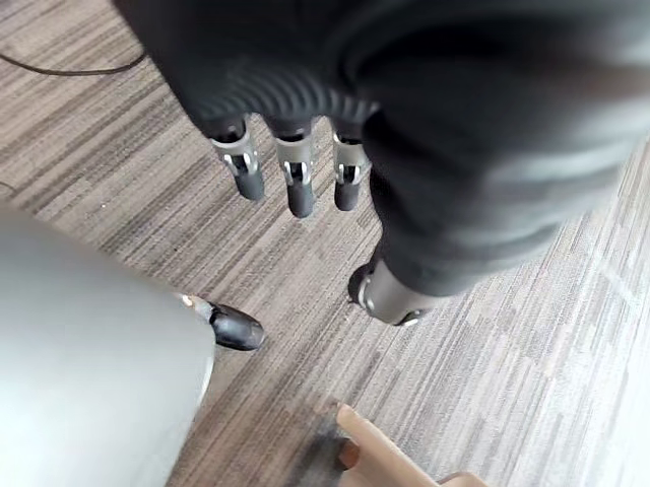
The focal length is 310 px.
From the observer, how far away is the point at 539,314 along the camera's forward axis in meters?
0.929

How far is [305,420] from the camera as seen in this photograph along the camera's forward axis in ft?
1.946

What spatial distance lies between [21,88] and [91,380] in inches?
25.97

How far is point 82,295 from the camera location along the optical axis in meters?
0.102

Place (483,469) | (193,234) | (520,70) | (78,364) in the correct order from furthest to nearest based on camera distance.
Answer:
1. (483,469)
2. (193,234)
3. (78,364)
4. (520,70)

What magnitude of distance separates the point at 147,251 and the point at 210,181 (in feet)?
0.555

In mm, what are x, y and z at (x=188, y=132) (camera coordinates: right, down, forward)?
(-274, -231, 583)

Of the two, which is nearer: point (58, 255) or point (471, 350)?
point (58, 255)

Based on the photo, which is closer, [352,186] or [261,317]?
[352,186]

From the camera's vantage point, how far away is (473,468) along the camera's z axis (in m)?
0.743

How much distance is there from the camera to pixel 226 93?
0.246 feet

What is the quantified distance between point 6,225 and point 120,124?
56.4 cm

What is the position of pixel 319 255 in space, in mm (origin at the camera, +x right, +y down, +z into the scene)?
(-29, 3, 651)

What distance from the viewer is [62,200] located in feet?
1.634

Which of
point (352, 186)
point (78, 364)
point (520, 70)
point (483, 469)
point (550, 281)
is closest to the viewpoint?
point (520, 70)

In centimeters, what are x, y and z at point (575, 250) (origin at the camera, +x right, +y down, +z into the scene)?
(83.4, -1.3, 105.4)

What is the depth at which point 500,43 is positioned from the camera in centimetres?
4.1

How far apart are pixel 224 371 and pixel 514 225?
58.2 centimetres

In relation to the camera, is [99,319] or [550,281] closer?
[99,319]

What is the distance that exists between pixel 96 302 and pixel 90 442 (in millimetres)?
43

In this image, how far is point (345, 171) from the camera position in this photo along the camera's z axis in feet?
0.519

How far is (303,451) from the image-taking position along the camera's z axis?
1.917 ft

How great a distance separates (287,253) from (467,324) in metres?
0.510
